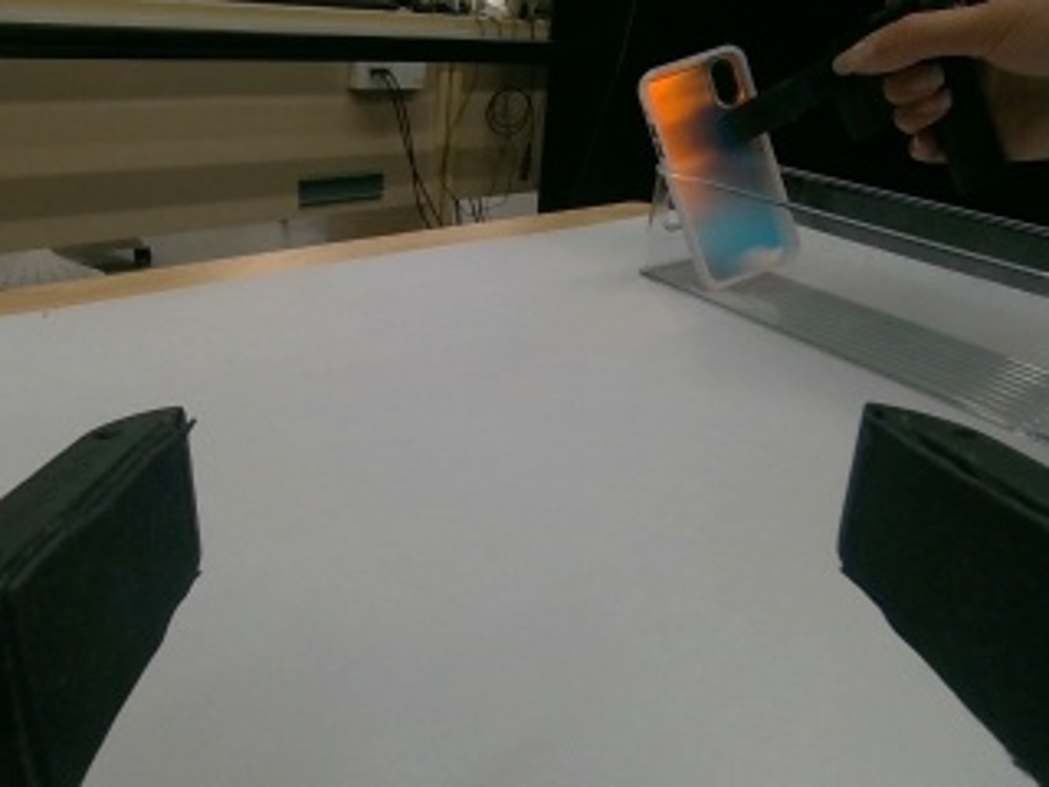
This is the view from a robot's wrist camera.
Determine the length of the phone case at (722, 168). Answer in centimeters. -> approximately 14.3cm
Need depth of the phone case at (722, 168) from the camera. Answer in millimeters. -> approximately 458mm
